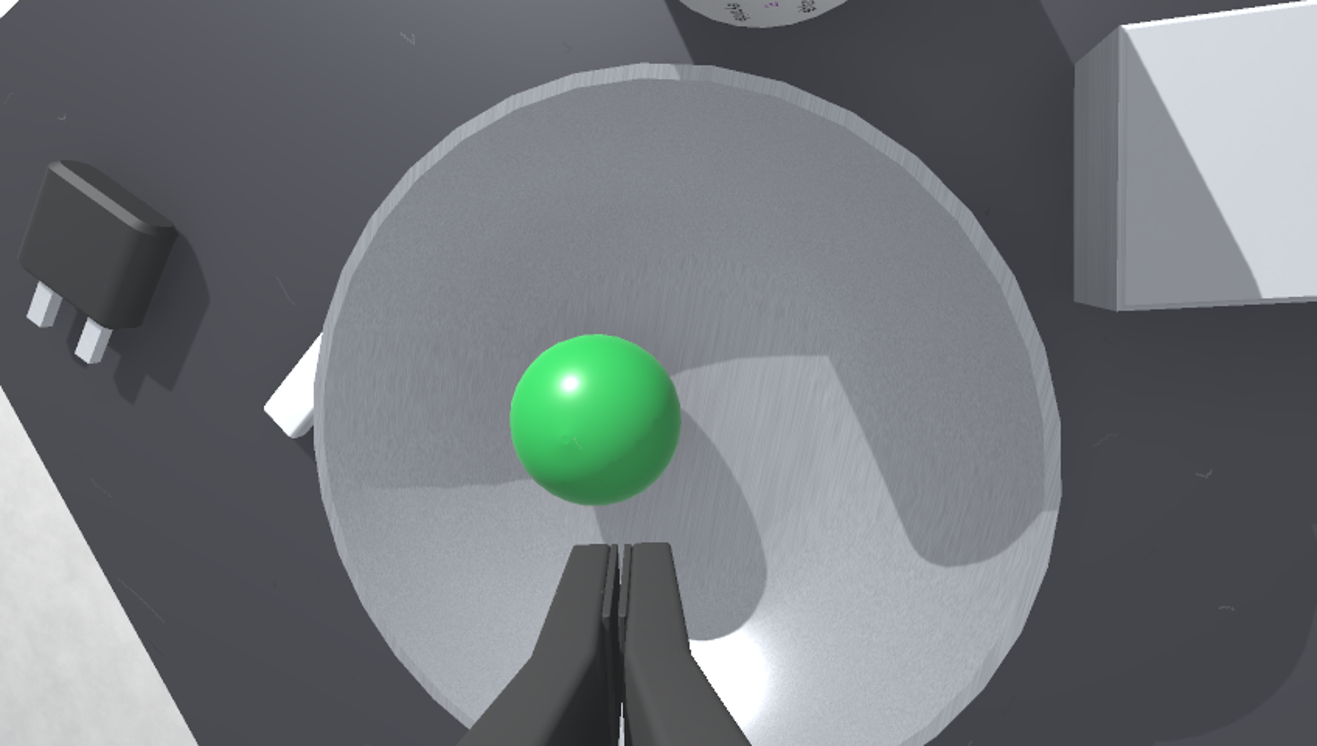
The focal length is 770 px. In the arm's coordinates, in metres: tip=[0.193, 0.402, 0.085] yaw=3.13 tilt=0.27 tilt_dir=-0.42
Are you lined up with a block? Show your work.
Block: at (1198, 162)
Spot straight below the gripper: (726, 451)
Offset right in the picture ≈ 0.096 m
Offset up in the picture ≈ 0.066 m
Picture right, in the arm's axes = (cos(yaw), sin(yaw)) = (cos(3.13), sin(3.13)) = (-1.000, 0.012)
Picture up, in the arm's axes = (-sin(yaw), cos(yaw)) = (-0.012, -1.000)
Move = offset right * picture right + offset up * picture up = 0.096 * (-1.000, 0.012) + 0.066 * (-0.012, -1.000) = (-0.097, -0.065) m
Goal = tip + move = (0.193, 0.402) + (-0.097, -0.065) = (0.096, 0.337) m
Length of the move = sqrt((-0.097)^2 + (-0.065)^2) = 0.117 m
Lined up (within 0.02 m)? 0.117 >= 0.02, so no
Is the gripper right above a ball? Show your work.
Ball: at (595, 420)
Spot straight below the gripper: (726, 451)
Offset right in the picture ≈ -0.022 m
Offset up in the picture ≈ 0.017 m
Picture right, in the arm's axes = (cos(yaw), sin(yaw)) = (cos(3.13), sin(3.13)) = (-1.000, 0.012)
Picture up, in the arm's axes = (-sin(yaw), cos(yaw)) = (-0.012, -1.000)
Move = offset right * picture right + offset up * picture up = -0.022 * (-1.000, 0.012) + 0.017 * (-0.012, -1.000) = (0.022, -0.017) m
Goal = tip + move = (0.193, 0.402) + (0.022, -0.017) = (0.215, 0.385) m
Length of the move = sqrt(0.022^2 + (-0.017)^2) = 0.028 m
Lined up (within 0.02 m)? 0.028 >= 0.02, so no
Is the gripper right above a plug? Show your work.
Plug: at (93, 254)
Spot straight below the gripper: (726, 451)
Offset right in the picture ≈ -0.194 m
Offset up in the picture ≈ 0.060 m
Picture right, in the arm's axes = (cos(yaw), sin(yaw)) = (cos(3.13), sin(3.13)) = (-1.000, 0.012)
Picture up, in the arm's axes = (-sin(yaw), cos(yaw)) = (-0.012, -1.000)
Move = offset right * picture right + offset up * picture up = -0.194 * (-1.000, 0.012) + 0.060 * (-0.012, -1.000) = (0.193, -0.062) m
Goal = tip + move = (0.193, 0.402) + (0.193, -0.062) = (0.386, 0.340) m
Length of the move = sqrt(0.193^2 + (-0.062)^2) = 0.203 m
Lined up (within 0.02 m)? 0.203 >= 0.02, so no
